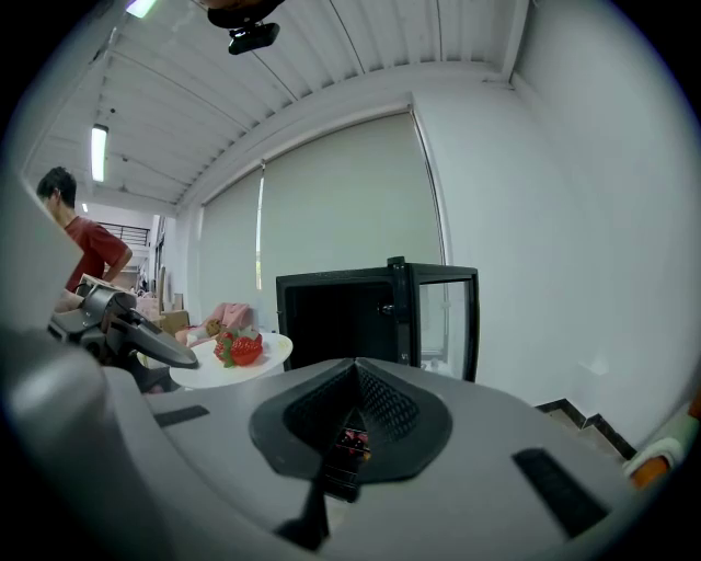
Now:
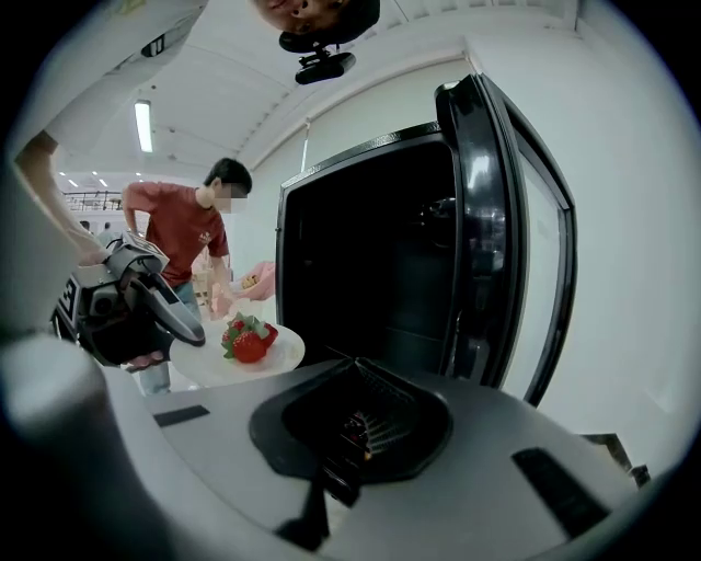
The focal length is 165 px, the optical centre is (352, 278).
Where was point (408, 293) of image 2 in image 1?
[369, 334]
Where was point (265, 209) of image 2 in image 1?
[218, 246]
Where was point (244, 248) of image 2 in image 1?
[199, 287]
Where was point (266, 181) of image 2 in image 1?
[219, 216]
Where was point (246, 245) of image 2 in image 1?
[201, 285]
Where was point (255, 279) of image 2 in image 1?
[220, 325]
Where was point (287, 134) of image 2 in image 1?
[242, 172]
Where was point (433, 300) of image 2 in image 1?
[387, 337]
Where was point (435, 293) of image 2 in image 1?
[388, 332]
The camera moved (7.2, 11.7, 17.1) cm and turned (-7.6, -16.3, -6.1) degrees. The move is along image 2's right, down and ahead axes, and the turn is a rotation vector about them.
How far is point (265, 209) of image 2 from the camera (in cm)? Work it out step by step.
Same point in image 1: (218, 246)
Lens distortion: too large to triangulate
Depth by eye ≈ 200.2 cm
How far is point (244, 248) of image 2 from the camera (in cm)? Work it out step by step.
Same point in image 1: (199, 287)
Lens distortion: too large to triangulate
Depth by eye ≈ 246.1 cm
